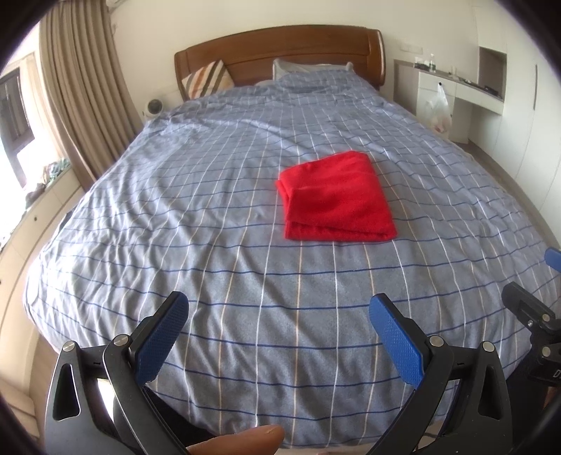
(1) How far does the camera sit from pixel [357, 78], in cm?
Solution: 120.2 centimeters
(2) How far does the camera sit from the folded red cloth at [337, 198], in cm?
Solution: 34.3 centimeters
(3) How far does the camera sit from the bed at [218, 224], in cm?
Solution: 39.5 centimeters
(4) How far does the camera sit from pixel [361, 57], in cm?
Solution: 125.5 centimeters
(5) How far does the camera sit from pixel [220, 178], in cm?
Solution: 50.6 centimeters
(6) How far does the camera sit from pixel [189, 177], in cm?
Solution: 53.4 centimeters
